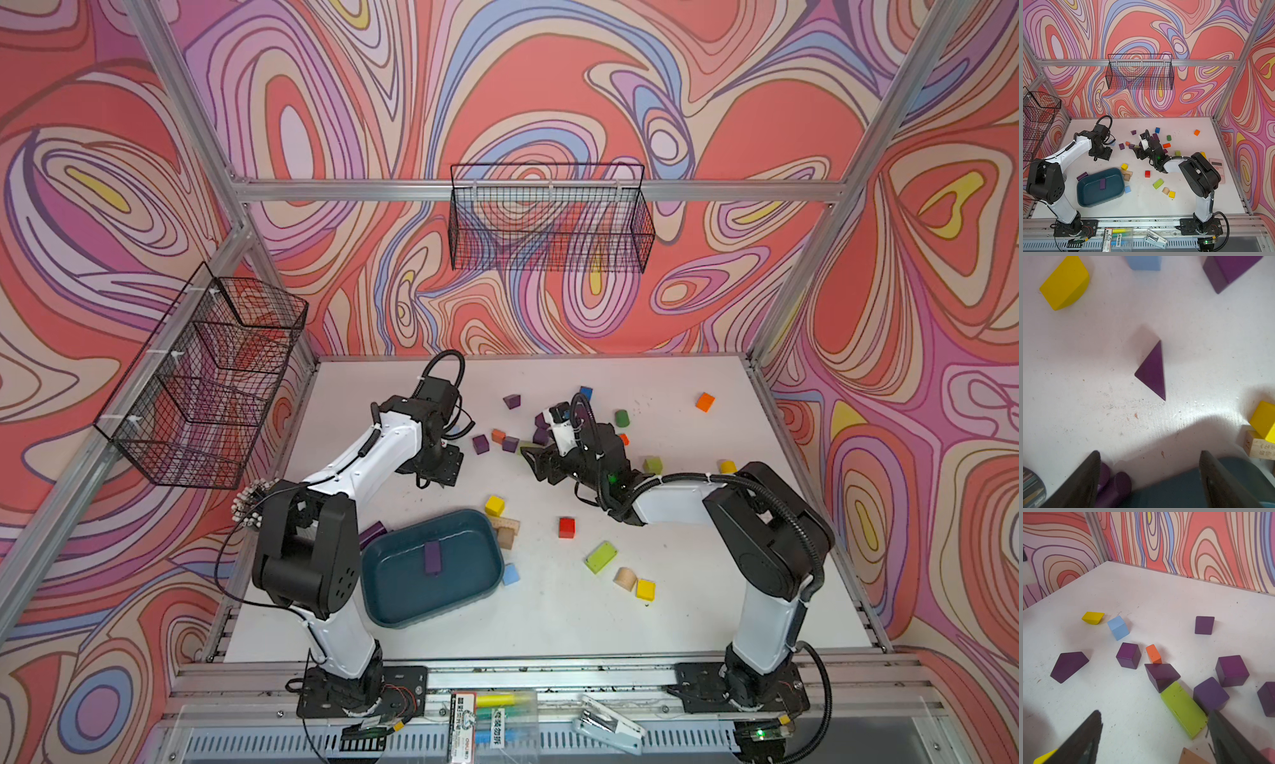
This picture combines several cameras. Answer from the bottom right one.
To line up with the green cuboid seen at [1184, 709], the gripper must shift right.
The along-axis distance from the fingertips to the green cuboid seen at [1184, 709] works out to 0.06m.
